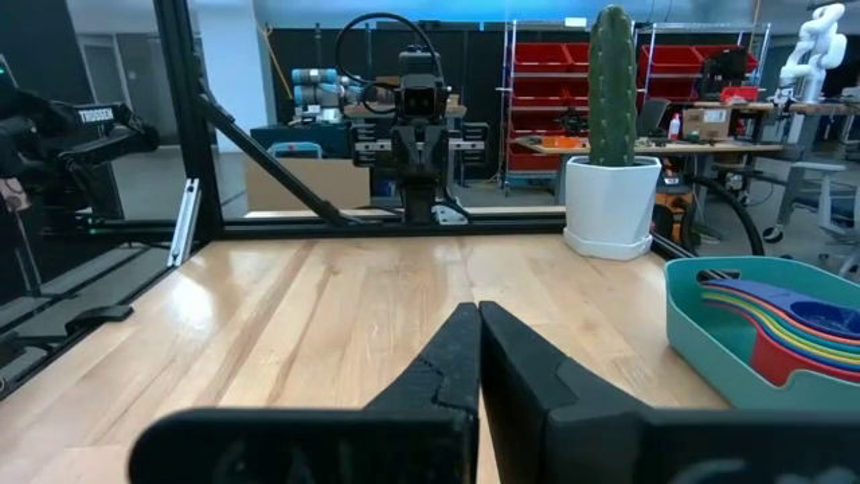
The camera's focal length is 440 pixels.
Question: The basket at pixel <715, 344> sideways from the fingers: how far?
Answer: 8.5 in right, roughly.

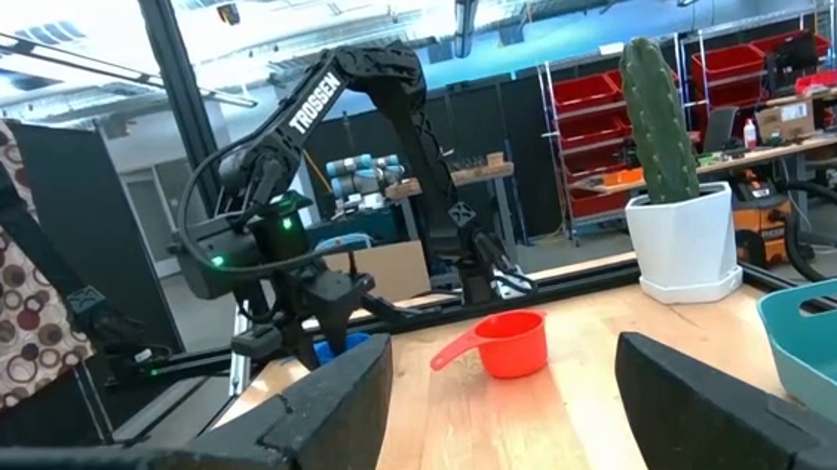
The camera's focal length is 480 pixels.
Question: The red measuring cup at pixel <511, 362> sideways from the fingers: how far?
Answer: 1.9 in right, roughly.

